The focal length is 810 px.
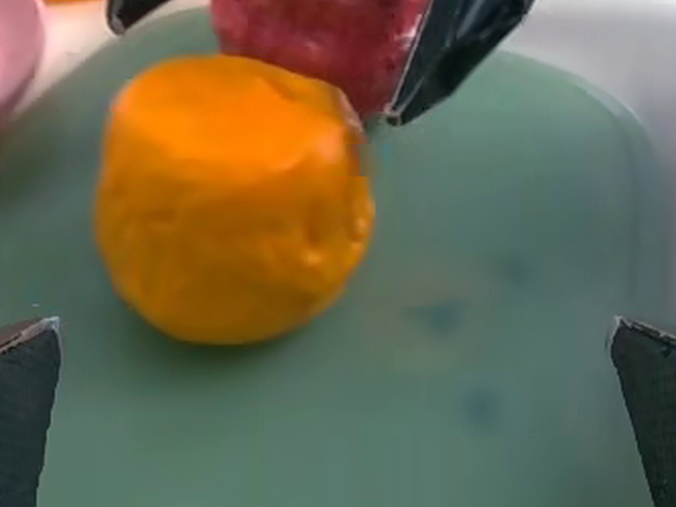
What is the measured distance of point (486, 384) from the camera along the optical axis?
0.192 m

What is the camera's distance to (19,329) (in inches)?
3.55

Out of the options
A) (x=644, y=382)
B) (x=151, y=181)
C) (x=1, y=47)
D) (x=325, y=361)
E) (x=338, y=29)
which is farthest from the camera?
(x=1, y=47)

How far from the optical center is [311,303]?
0.181 meters

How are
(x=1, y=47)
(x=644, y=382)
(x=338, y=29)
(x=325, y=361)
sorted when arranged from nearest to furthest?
(x=644, y=382) → (x=325, y=361) → (x=338, y=29) → (x=1, y=47)

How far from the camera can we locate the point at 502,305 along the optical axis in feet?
0.697

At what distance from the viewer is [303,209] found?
6.55 inches

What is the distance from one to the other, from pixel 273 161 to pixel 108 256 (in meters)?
0.043

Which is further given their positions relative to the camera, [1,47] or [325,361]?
[1,47]

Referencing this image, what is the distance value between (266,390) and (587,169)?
0.445ft

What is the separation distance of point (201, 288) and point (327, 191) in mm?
34

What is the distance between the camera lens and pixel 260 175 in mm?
160

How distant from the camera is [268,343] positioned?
7.68 inches

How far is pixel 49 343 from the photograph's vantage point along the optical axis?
0.095m

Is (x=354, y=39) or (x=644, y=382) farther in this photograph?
(x=354, y=39)

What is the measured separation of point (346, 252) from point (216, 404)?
0.046 metres

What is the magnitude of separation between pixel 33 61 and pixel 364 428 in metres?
0.168

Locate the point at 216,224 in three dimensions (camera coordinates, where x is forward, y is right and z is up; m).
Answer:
(0.161, -0.025, 0.006)

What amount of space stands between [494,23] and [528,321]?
0.079 meters

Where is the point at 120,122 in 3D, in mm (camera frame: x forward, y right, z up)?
(166, -46, 28)

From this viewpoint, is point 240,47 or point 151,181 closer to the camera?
point 151,181

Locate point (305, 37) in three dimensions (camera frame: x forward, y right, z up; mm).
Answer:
(233, -10, 63)

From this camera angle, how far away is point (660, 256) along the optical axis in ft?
0.776
